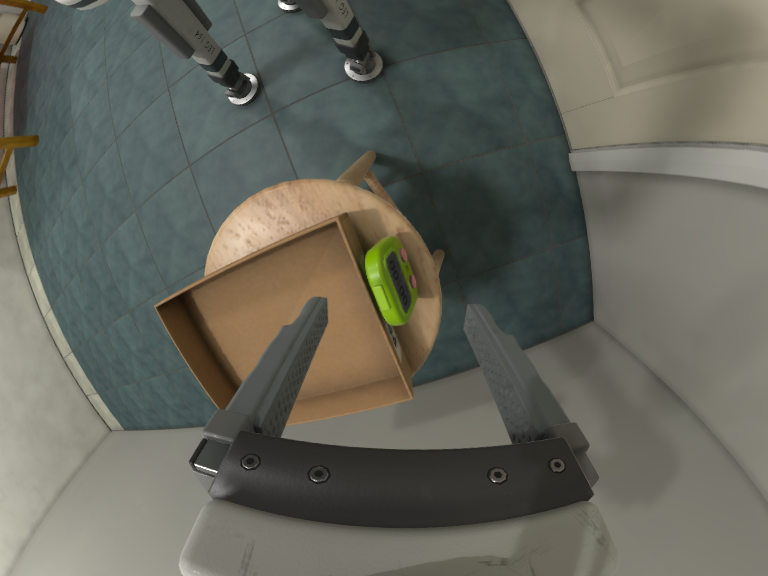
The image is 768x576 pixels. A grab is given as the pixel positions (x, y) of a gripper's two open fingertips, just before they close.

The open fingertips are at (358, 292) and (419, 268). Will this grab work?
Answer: Yes

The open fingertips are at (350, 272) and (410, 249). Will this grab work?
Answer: Yes

